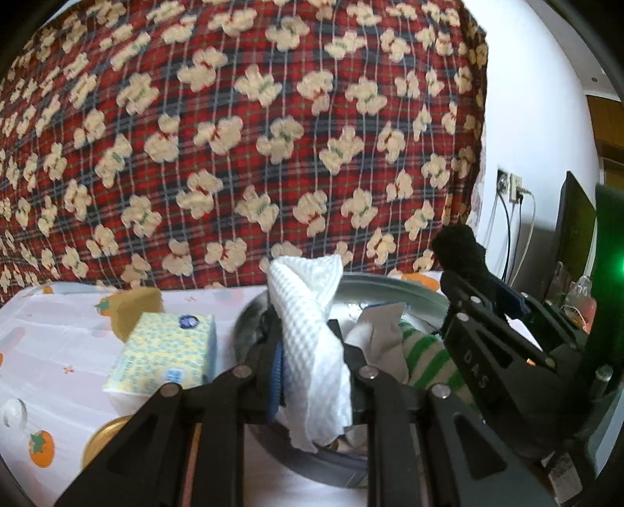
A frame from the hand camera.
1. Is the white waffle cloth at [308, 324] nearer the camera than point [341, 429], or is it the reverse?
Point [341, 429].
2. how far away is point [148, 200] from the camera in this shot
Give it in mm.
Approximately 310 mm.
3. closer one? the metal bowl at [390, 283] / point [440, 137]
The metal bowl at [390, 283].
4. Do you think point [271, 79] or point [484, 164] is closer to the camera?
Point [271, 79].
